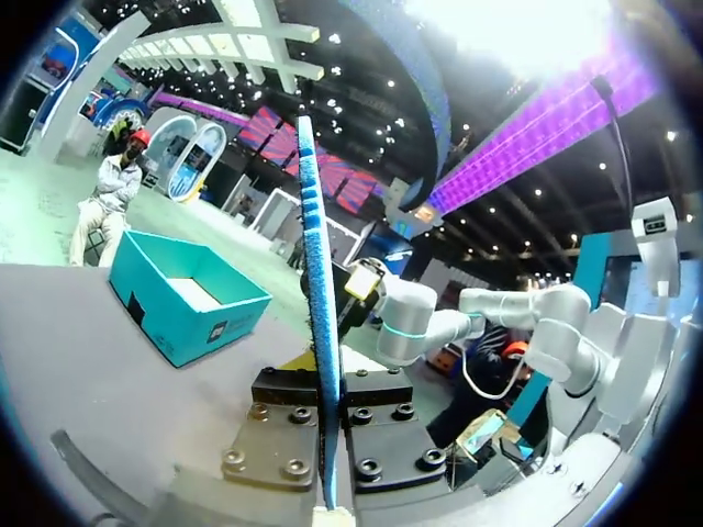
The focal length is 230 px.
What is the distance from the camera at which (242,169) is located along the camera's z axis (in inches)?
244.17

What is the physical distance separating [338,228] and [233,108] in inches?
222.30

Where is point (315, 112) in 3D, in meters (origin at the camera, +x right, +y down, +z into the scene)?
(-0.793, -4.339, 5.677)

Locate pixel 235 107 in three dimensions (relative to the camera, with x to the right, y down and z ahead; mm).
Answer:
(-3655, -5294, 5969)

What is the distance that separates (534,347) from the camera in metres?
0.33

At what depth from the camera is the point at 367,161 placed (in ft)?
21.51

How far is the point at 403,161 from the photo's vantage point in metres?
5.78

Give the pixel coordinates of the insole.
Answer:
[320,276]

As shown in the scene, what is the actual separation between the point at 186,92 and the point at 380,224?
8.68 metres

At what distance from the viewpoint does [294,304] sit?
4.07 metres

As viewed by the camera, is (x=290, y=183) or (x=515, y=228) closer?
(x=515, y=228)

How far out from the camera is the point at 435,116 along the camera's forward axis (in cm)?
372.7

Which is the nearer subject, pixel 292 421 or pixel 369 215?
pixel 292 421

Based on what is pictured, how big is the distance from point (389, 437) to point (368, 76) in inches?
213.45

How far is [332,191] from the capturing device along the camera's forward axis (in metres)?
6.64

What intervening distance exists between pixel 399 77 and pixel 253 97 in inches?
192.15

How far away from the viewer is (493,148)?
11.144ft

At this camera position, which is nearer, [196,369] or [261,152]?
[196,369]
